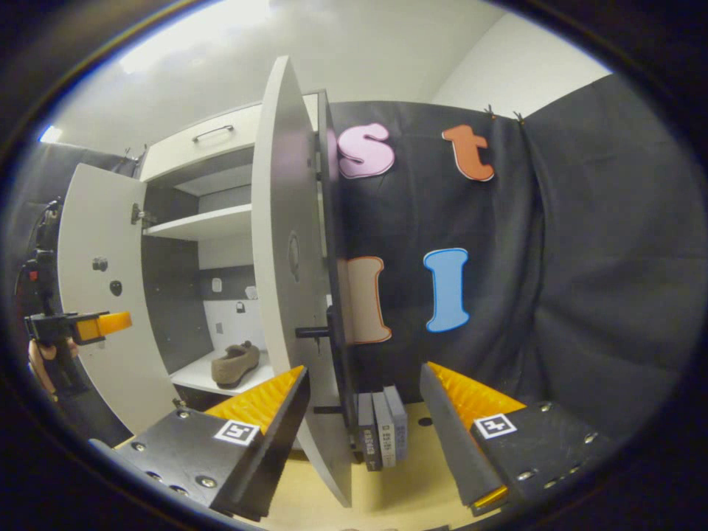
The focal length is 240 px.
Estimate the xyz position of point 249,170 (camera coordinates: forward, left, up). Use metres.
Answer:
(0.557, 0.286, 0.294)

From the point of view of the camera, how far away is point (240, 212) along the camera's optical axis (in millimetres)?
439

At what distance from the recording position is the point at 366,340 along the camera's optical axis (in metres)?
0.688

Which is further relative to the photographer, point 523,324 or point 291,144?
point 523,324

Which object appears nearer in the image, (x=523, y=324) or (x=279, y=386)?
(x=279, y=386)

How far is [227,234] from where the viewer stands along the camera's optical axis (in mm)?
667

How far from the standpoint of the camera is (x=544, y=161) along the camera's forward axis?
0.589 metres

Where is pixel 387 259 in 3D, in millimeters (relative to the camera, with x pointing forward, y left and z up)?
(679, -97, 21)

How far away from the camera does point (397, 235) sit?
0.677 m

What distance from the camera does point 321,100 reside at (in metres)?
0.398

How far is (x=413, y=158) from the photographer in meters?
0.676

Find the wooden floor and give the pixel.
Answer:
(396, 479)

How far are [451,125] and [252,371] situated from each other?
111.7 centimetres

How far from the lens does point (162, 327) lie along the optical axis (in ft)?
1.515

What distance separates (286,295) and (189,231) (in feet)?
1.775

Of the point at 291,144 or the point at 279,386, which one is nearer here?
the point at 279,386

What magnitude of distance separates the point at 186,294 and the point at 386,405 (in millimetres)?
671

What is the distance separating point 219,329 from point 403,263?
659 mm
